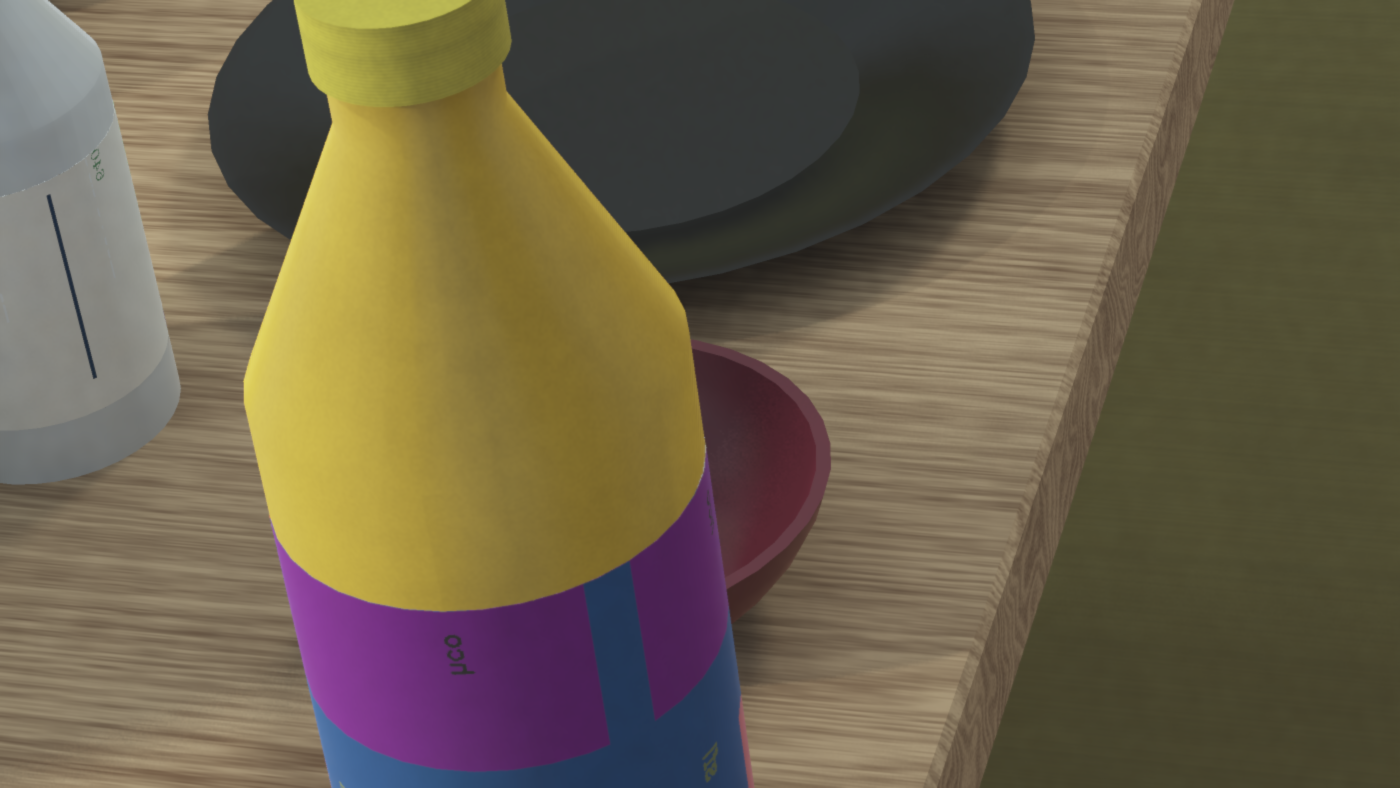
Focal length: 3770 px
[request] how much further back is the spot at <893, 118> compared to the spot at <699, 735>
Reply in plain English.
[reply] 300 mm, approximately.
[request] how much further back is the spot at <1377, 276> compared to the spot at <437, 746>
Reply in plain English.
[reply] 877 mm, approximately.
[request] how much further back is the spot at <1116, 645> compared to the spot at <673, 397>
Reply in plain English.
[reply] 1039 mm, approximately.
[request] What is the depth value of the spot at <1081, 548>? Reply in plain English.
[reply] Depth: 1583 mm.
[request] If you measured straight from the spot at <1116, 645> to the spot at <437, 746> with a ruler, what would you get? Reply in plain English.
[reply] Roughly 1049 mm.
